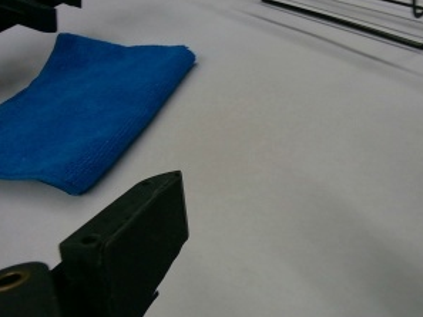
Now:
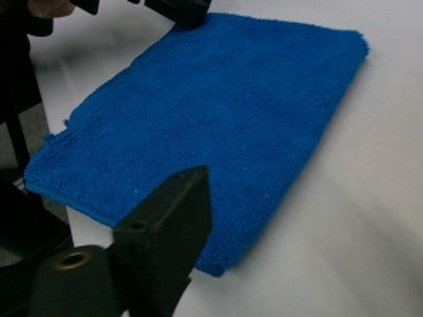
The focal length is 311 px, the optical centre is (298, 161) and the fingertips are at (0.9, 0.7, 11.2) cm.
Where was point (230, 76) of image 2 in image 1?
[99, 83]
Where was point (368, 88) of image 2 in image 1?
[194, 80]
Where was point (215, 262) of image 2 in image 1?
[73, 183]
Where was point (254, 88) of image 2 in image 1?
[113, 87]
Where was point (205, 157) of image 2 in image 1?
[76, 131]
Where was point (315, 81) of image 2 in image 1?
[150, 77]
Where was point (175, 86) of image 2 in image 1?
[61, 94]
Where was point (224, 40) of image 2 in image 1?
[101, 62]
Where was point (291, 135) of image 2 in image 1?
[133, 110]
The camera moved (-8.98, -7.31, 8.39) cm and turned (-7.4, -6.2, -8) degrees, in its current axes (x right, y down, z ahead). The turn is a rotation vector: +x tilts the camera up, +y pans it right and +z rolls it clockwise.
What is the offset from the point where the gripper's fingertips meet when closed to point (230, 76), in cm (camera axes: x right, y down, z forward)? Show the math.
Match in image 1: (99, 83)
Lens distortion: small
Without the rotation = (99, 83) rotated by (7.4, 6.2, 8) degrees = (151, 20)
Disparity in x = 151 - 230 = -79 px
Pixels from centre = 151 - 298 = -147 px
Depth = (focal length * move right - pixels from centre * move ahead) / disparity = (311 * (-8.98) - (-147) * 8.39) / (-79) = (-2792.78 - (-1233.33)) / (-79) = -1559.45 / (-79) = 19.7 cm
Right of the camera = (x - centre x) * depth / focal length = (230 - 298) * 19.7 / 311 = -4.3 cm
Down from the camera = (y - centre y) * depth / focal length = (76 - 161) * 19.7 / 311 = -5.4 cm
From the fingertips = (right, down, depth) - fingertips = (-4.3, -5.4, 19.7) - (0.9, 0.7, 11.2) = (-5.2, -6.1, 8.5) cm
If I closed now, would that point be between the fingertips? no
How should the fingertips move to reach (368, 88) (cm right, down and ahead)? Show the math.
Match in image 1: (194, 80)
Lens distortion: small
Without the rotation = (194, 80) rotated by (7.4, 6.2, 8) degrees = (242, 27)
Disparity in x = 242 - 368 = -126 px
Pixels from centre = 242 - 298 = -56 px
Depth = (focal length * move right - pixels from centre * move ahead) / disparity = (311 * (-8.98) - (-56) * 8.39) / (-126) = (-2792.78 - (-469.84)) / (-126) = -2322.94 / (-126) = 18.4 cm
Right of the camera = (x - centre x) * depth / focal length = (368 - 298) * 18.4 / 311 = 4.1 cm
Down from the camera = (y - centre y) * depth / focal length = (88 - 161) * 18.4 / 311 = -4.3 cm
From the fingertips = (right, down, depth) - fingertips = (4.1, -4.3, 18.4) - (0.9, 0.7, 11.2) = (3.2, -5.0, 7.2) cm
If I closed now, would that point be between the fingertips? no
